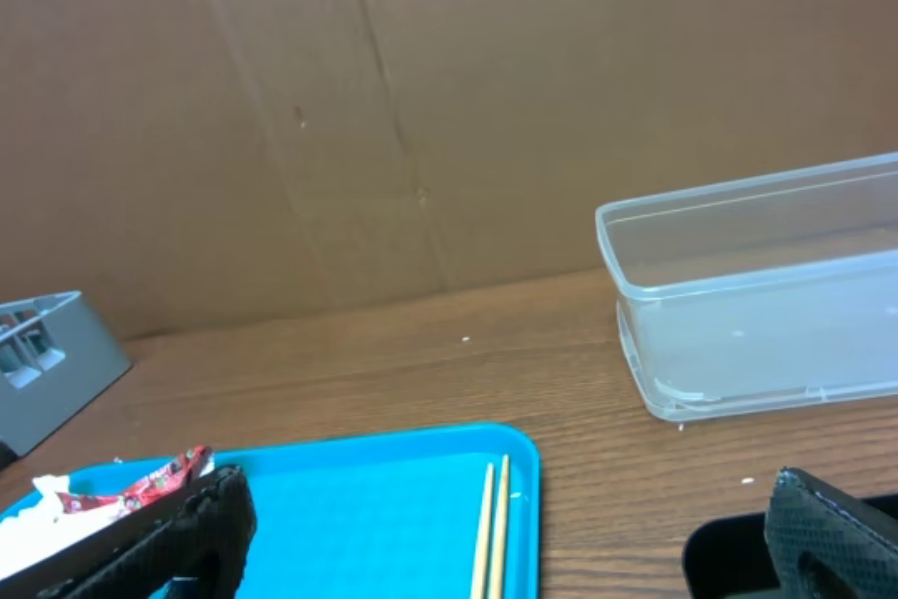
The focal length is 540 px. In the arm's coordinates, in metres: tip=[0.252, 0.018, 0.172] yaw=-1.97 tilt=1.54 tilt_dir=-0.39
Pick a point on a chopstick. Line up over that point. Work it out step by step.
Chopstick: pixel (488, 485)
Going straight down, the gripper lands: below the image
Offset right in the image ≈ -0.051 m
Offset up in the image ≈ 0.188 m
Image right, in the arm's axes = (cos(yaw), sin(yaw)) = (cos(-1.97), sin(-1.97)) = (-0.389, -0.921)
Image up, in the arm's axes = (-sin(yaw), cos(yaw)) = (0.921, -0.389)
Move = offset right × image right + offset up × image up = -0.051 × (-0.389, -0.921) + 0.188 × (0.921, -0.389) = (0.193, -0.026) m
Goal = tip + move = (0.252, 0.018) + (0.193, -0.026) = (0.445, -0.008) m
Length of the move = √(0.193² + (-0.026)²) = 0.195 m
Already lined up (within 0.02 m)? 0.195 ≥ 0.02, so no
